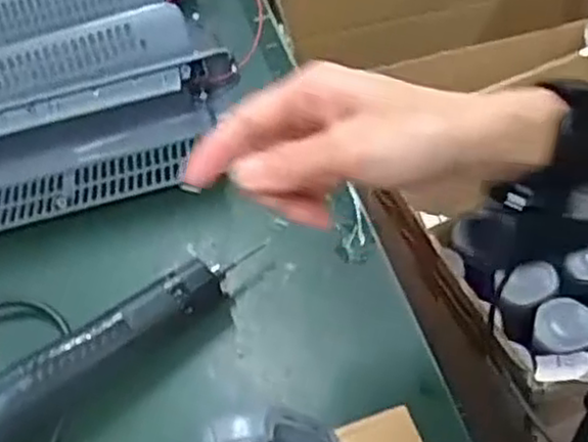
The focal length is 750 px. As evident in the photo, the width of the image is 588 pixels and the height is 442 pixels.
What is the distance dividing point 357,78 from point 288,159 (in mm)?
49

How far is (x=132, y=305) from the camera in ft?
1.506

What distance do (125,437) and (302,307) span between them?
142 millimetres

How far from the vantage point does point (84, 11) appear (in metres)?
0.648

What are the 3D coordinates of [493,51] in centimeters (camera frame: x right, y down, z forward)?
(24.1, -20.3, 91.7)

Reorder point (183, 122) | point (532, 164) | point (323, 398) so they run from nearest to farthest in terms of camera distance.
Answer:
point (532, 164)
point (323, 398)
point (183, 122)

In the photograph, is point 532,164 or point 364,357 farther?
point 364,357

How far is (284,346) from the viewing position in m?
0.494

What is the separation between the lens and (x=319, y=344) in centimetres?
49.9

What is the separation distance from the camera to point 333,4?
1.225 meters

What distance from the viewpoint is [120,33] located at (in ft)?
1.933

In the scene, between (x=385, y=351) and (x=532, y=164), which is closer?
(x=532, y=164)

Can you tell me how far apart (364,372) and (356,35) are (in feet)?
2.853

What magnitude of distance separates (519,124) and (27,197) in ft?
1.273

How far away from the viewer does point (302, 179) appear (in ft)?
1.131

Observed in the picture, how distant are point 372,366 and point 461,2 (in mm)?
861

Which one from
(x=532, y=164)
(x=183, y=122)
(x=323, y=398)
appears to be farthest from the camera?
(x=183, y=122)

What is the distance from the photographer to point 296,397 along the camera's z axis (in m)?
0.486

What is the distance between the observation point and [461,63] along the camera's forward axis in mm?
926

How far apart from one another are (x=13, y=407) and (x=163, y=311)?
0.100m

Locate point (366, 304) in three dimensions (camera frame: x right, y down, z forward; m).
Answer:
(0.050, 0.058, 0.510)

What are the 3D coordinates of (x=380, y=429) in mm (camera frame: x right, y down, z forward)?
(49, 116, 407)
